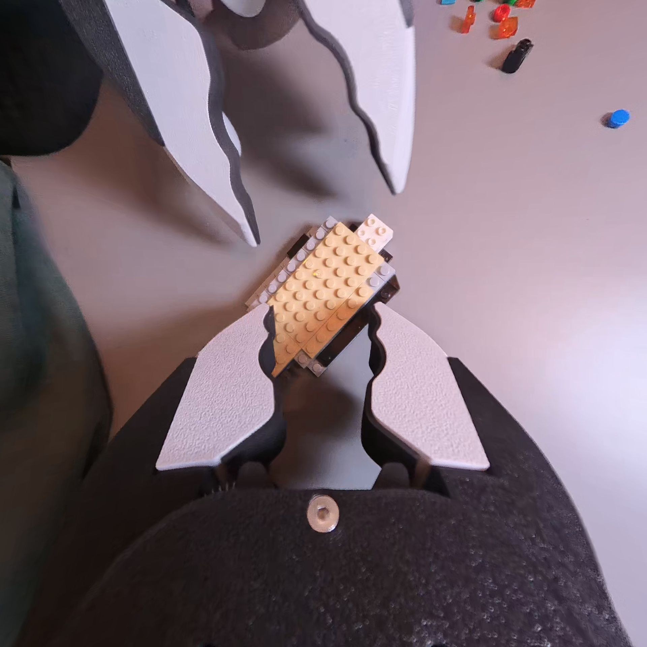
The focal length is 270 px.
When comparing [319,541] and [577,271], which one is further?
[577,271]

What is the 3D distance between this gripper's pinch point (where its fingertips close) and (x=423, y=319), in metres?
0.058

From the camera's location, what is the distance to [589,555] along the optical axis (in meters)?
0.048

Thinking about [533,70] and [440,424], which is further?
[533,70]

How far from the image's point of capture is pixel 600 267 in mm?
139

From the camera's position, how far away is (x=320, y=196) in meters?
0.172

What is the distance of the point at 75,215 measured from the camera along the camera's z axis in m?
0.210

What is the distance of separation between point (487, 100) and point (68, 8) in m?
0.190

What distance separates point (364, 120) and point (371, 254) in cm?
5.8

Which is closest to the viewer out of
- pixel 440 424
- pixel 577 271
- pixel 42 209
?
pixel 440 424

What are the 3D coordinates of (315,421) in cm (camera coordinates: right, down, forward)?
(-0.5, 5.9, 16.2)

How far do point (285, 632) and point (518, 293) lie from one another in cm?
16.5

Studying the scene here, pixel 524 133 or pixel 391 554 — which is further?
pixel 524 133

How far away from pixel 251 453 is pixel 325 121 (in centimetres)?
19.5

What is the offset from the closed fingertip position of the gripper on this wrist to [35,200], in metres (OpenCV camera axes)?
(-0.232, -0.091, 0.075)

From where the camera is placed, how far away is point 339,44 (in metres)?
0.094

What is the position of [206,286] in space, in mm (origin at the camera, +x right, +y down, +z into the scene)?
(-79, -25, 183)

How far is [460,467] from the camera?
0.061 meters

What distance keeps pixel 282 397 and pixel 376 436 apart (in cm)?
10.5

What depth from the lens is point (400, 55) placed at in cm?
9.5

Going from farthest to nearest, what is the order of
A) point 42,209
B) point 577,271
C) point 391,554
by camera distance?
point 42,209 → point 577,271 → point 391,554

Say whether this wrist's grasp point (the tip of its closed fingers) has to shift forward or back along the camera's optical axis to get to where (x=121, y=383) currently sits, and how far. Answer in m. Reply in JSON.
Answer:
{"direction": "forward", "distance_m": 0.046}

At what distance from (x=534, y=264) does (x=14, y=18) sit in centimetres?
41.3

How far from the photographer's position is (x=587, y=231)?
0.141m

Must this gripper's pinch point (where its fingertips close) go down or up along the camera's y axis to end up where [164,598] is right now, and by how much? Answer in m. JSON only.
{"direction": "down", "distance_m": 0.049}

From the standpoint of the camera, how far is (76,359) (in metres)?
0.191

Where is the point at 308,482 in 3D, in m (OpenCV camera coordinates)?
(-0.009, 0.094, 0.160)
